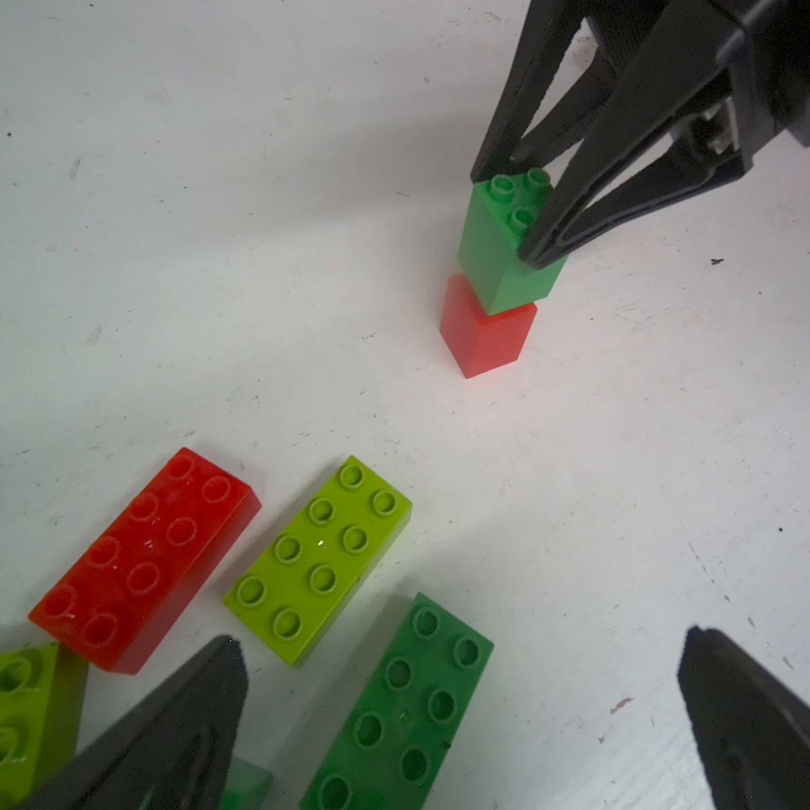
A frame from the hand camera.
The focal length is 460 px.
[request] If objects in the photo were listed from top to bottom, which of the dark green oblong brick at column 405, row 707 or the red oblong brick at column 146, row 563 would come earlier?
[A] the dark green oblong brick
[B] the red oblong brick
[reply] B
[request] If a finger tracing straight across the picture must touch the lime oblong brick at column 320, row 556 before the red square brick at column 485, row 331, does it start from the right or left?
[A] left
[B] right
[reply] A
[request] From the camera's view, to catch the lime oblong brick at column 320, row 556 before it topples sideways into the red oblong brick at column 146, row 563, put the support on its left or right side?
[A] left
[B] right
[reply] A
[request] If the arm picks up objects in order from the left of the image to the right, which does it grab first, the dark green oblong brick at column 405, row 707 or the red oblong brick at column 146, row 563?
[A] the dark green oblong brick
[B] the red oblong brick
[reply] B
